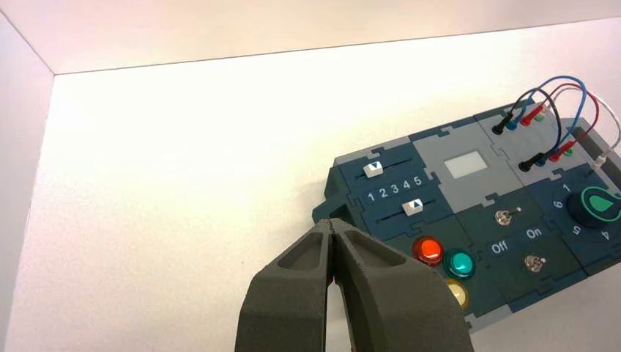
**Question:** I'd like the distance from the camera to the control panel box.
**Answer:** 35.9cm.

